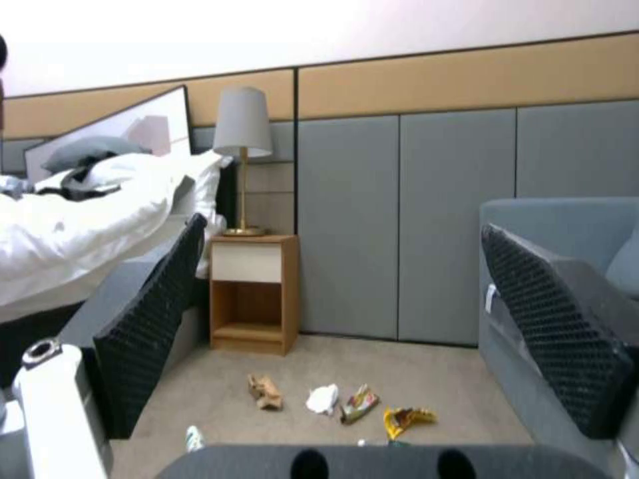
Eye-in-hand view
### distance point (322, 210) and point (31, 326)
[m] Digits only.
1.27

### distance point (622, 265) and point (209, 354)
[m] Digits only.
1.71

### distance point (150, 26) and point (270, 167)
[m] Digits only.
1.07

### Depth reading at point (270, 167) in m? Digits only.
1.85

